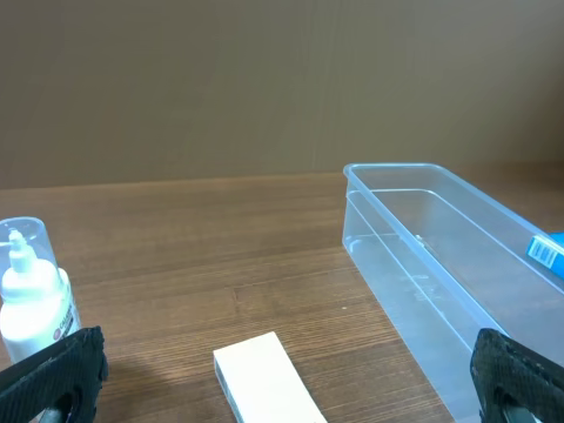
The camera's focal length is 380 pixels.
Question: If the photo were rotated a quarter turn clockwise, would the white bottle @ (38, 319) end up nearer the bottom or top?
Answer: Top.

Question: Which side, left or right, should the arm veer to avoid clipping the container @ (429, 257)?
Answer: Left.

